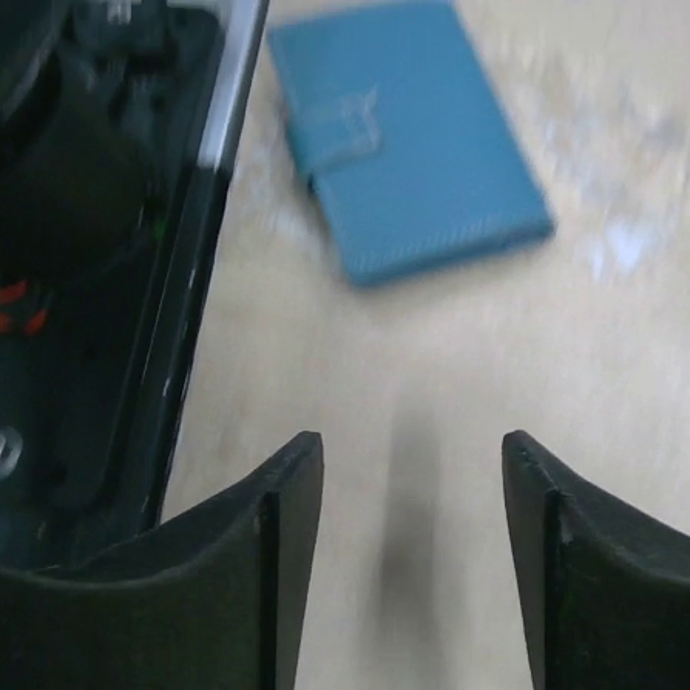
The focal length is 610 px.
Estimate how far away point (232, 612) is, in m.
0.075
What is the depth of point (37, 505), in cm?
18.9
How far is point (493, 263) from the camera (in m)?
0.219
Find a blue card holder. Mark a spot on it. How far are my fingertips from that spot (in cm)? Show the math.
Where the fingertips would meet: at (411, 443), depth ≈ 15.0 cm
Blue card holder: at (400, 139), depth ≈ 20.8 cm
Ahead = object depth − fingertip depth = 20.8 − 15.0 = 5.8 cm
Right of the fingertips ≈ -0.4 cm
Down from the fingertips ≈ -9.8 cm
Distance = √(ahead² + right² + down²) = √(5.8² + (-0.4)² + (-9.8)²) = 11.4 cm
